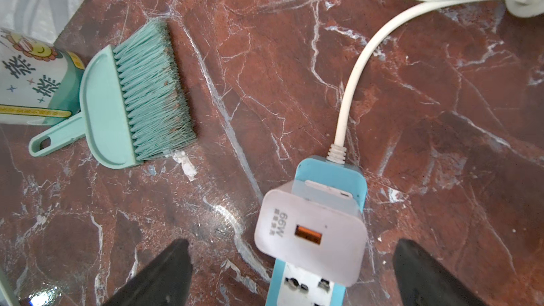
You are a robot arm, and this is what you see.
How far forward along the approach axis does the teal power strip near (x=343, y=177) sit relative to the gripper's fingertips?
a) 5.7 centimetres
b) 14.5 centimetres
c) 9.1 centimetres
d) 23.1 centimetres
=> a
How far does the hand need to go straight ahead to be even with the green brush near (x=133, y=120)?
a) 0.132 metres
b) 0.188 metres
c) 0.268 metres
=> a
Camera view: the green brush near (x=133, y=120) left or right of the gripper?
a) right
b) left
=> b
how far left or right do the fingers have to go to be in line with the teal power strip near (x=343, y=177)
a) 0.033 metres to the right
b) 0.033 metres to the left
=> a
